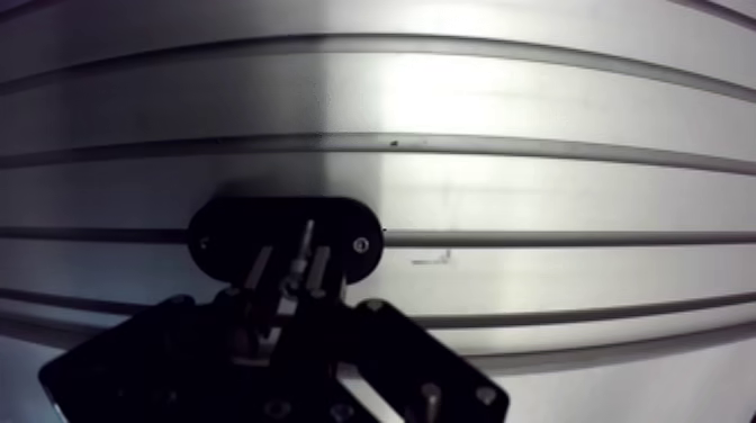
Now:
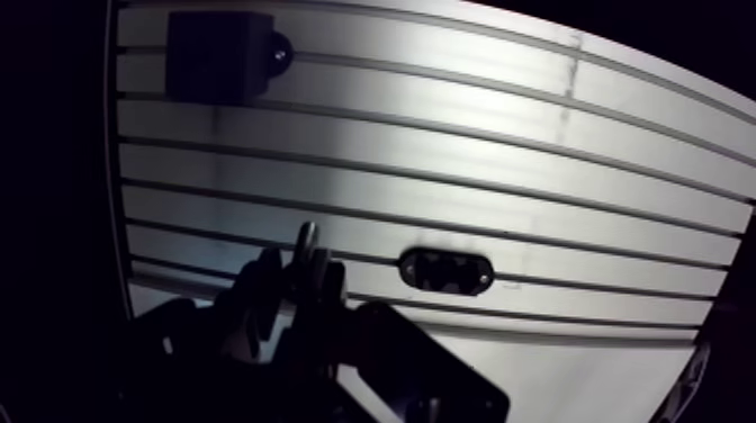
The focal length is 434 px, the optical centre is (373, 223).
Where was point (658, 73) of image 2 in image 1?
out of view
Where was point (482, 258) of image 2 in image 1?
[353, 203]
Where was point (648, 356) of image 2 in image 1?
[722, 358]
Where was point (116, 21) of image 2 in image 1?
out of view
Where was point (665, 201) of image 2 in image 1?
[697, 53]
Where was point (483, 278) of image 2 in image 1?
[360, 244]
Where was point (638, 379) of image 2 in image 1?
[708, 402]
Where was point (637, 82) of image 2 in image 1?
out of view
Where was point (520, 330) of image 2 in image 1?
[476, 351]
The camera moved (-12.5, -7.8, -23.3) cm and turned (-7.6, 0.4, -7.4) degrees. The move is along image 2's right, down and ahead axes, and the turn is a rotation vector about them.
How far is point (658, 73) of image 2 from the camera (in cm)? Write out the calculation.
Same point in image 1: out of view, so can't triangulate
Depth by eye ≈ 35.8 cm
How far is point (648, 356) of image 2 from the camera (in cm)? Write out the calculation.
Same point in image 1: (722, 358)
Lens distortion: too large to triangulate
Depth by eye ≈ 49.3 cm
